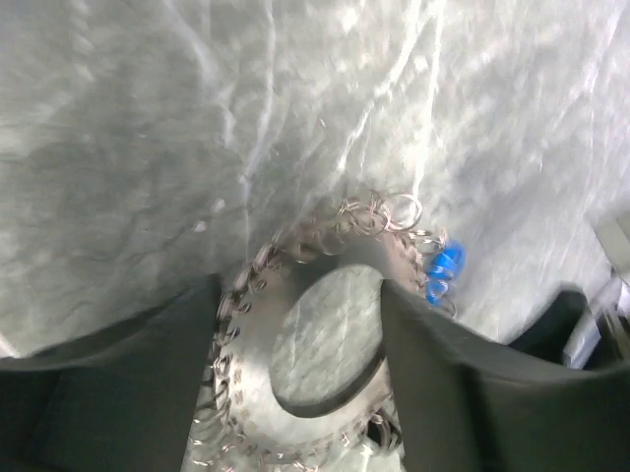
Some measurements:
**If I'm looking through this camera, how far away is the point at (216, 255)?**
The depth of the point at (216, 255) is 15 cm.

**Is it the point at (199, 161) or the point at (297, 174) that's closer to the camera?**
Comparing the point at (199, 161) with the point at (297, 174), the nearer to the camera is the point at (199, 161).

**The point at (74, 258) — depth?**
The distance from the camera to the point at (74, 258) comes out to 12 cm.

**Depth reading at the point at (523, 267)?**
In camera coordinates, the point at (523, 267) has a depth of 35 cm.

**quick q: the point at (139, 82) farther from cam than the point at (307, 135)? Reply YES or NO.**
NO.

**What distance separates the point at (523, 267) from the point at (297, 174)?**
As the crow flies, the point at (523, 267) to the point at (297, 174) is 28 cm.

